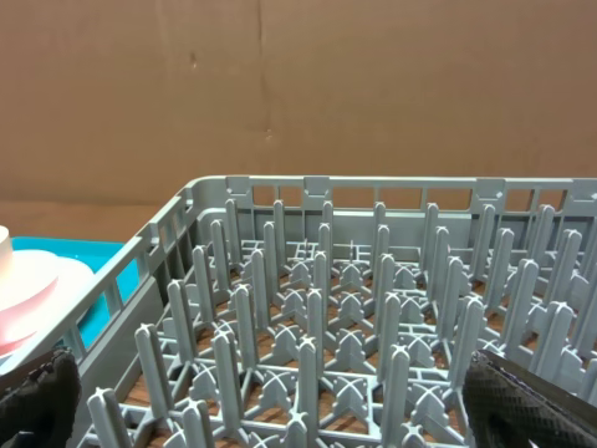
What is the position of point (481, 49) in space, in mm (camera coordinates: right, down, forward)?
(222, -213, 504)

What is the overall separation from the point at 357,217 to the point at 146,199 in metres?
0.389

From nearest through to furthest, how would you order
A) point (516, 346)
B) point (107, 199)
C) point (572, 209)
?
point (516, 346) < point (572, 209) < point (107, 199)

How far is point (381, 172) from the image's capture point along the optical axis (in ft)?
1.930

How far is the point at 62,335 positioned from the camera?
0.809 feet

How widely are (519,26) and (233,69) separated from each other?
0.358m

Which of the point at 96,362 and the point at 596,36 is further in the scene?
the point at 596,36

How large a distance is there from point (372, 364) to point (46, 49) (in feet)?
2.121

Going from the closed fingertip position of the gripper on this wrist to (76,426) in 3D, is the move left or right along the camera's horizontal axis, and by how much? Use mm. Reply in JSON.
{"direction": "left", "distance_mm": 140}

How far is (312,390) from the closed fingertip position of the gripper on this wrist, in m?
0.174

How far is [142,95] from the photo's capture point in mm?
597

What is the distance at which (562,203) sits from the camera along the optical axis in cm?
42.8

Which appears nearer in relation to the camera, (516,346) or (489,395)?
(489,395)

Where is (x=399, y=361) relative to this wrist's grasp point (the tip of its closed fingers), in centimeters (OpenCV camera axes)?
(6.3, 4.2, 13.3)

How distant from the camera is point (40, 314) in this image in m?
0.353

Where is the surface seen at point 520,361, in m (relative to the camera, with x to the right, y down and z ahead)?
(0.174, 0.108, 0.328)

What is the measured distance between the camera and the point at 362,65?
53.1 cm

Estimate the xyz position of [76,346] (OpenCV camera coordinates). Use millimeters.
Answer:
(-149, 82, 260)

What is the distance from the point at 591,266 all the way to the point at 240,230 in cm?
38.1

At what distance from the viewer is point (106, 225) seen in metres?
0.607

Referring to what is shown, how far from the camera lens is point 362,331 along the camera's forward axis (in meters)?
0.376

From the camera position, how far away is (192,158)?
627mm

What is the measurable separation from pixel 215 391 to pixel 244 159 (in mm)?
389

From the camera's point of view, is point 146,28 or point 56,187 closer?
point 146,28

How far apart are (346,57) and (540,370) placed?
41.4 cm

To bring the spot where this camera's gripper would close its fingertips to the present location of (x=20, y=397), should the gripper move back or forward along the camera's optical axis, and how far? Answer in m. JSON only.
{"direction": "back", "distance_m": 0.024}

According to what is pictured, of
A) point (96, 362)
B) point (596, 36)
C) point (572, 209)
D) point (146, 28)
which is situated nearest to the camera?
point (96, 362)
